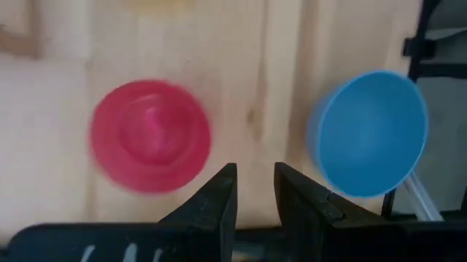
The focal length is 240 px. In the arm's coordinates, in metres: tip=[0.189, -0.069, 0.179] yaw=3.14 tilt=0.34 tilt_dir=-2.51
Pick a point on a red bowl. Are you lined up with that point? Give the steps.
Red bowl: at (151, 136)
Going straight down, the gripper lands at: (202, 126)
Error right in the image ≈ -0.061 m
Error up in the image ≈ -0.010 m
Image right, in the arm's axes = (cos(yaw), sin(yaw)) = (cos(3.14), sin(3.14)) = (-1.000, 0.002)
Image up, in the arm's axes = (-sin(yaw), cos(yaw)) = (-0.002, -1.000)
Move = error right · image right + error up · image up = -0.061 · (-1.000, 0.002) + (-0.010) · (-0.002, -1.000) = (0.061, 0.010) m
New position = tip + move = (0.189, -0.069) + (0.061, 0.010) = (0.250, -0.059) m
Distance to move = √(0.061² + 0.010²) = 0.062 m
Lined up (within 0.02 m)? 0.062 ≥ 0.02, so no
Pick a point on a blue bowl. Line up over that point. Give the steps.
Blue bowl: at (368, 131)
Going straight down, the gripper lands at: (202, 126)
Error right in the image ≈ 0.245 m
Error up in the image ≈ -0.016 m
Image right, in the arm's axes = (cos(yaw), sin(yaw)) = (cos(3.14), sin(3.14)) = (-1.000, 0.002)
Image up, in the arm's axes = (-sin(yaw), cos(yaw)) = (-0.002, -1.000)
Move = error right · image right + error up · image up = 0.245 · (-1.000, 0.002) + (-0.016) · (-0.002, -1.000) = (-0.245, 0.016) m
New position = tip + move = (0.189, -0.069) + (-0.245, 0.016) = (-0.056, -0.053) m
Distance to move = √((-0.245)² + 0.016²) = 0.246 m
Lined up to begin with (within 0.02 m)? 0.246 ≥ 0.02, so no
